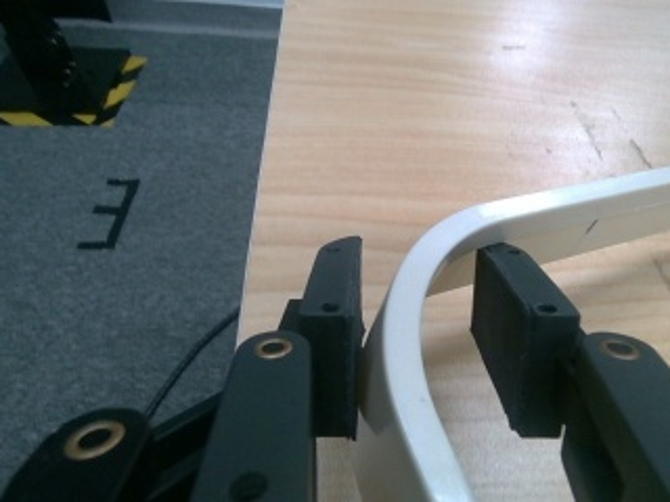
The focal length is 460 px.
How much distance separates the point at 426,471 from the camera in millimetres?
58

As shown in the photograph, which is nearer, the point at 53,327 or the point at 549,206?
the point at 549,206

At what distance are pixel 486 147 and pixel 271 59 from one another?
1.278 m

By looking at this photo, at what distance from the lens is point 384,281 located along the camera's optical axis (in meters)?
0.150

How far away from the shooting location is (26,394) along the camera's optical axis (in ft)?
2.444

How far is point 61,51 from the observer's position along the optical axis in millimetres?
1178

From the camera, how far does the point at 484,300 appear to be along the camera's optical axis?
0.301ft

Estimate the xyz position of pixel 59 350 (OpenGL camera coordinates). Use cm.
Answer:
(-45.2, -16.4, -78.8)

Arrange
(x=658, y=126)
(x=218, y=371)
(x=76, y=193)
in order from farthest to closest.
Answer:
(x=76, y=193)
(x=218, y=371)
(x=658, y=126)

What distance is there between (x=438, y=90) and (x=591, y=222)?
0.127 m

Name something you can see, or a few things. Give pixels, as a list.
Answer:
- ring (557, 220)

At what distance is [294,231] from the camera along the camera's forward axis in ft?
0.532

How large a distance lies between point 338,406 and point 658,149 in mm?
207

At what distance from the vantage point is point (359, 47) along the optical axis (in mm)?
245

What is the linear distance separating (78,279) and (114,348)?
16.9cm

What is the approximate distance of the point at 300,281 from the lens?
0.149m

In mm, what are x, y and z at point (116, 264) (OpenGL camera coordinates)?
(-407, -25, -887)

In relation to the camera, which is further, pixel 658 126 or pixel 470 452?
pixel 658 126
